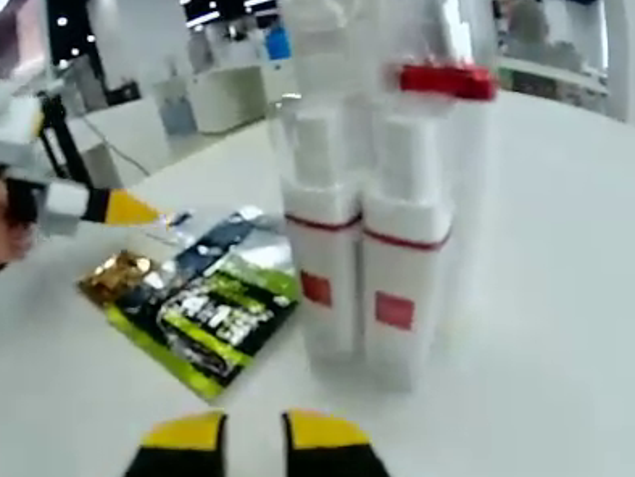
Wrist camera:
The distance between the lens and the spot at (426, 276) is 10.4 cm.
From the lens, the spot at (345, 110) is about 10.6 cm away.
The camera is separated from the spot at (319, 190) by 11.1 cm.
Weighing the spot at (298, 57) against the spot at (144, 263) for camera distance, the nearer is the spot at (298, 57).
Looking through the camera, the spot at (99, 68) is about 325.3 cm away.
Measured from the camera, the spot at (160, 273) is 24.1 cm away.
